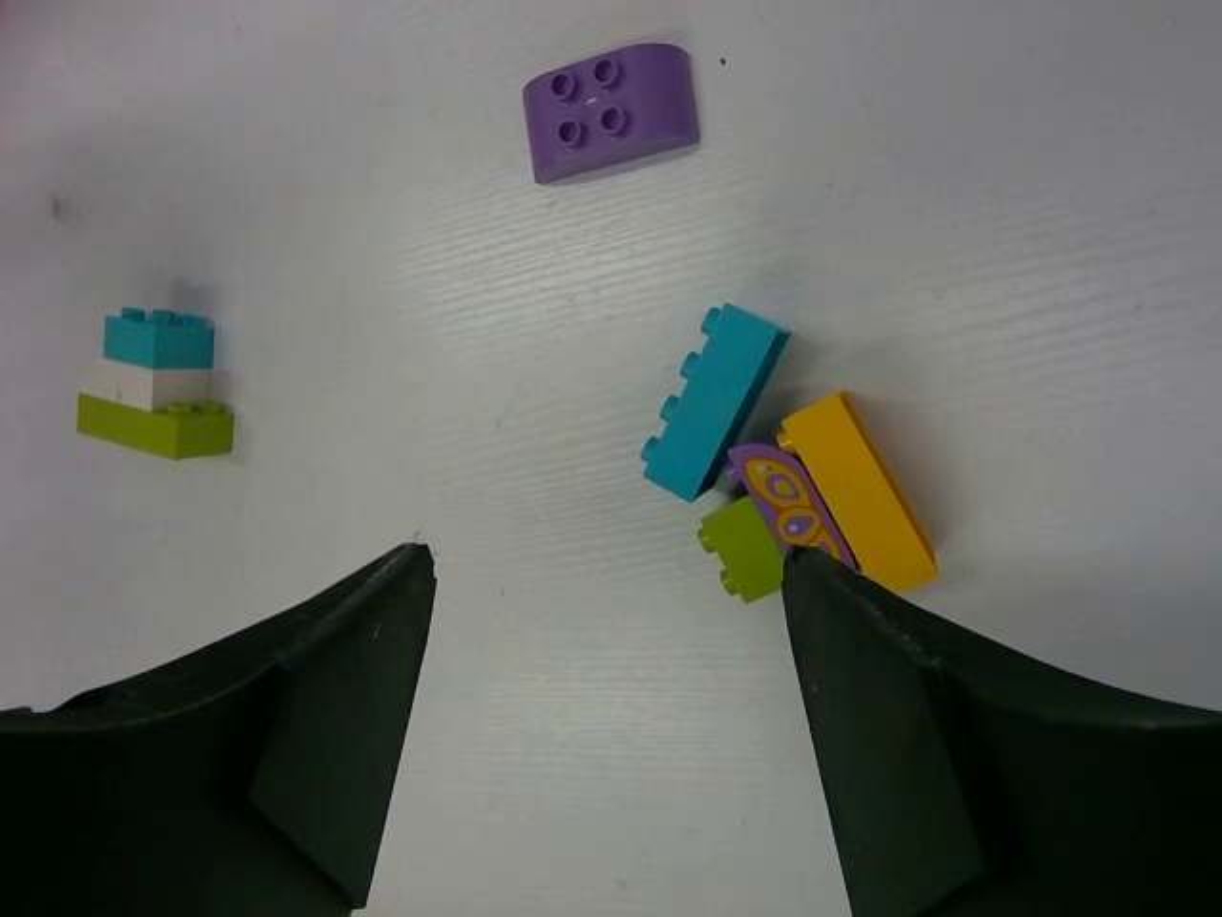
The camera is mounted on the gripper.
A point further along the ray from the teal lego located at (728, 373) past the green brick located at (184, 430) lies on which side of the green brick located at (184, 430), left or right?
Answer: left
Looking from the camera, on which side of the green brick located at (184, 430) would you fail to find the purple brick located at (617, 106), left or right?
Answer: left
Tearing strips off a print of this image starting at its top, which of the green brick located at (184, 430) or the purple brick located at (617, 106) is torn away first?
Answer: the purple brick
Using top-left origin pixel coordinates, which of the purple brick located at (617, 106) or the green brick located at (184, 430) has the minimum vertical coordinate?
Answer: the purple brick
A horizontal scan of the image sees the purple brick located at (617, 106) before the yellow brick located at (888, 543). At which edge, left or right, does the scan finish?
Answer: right
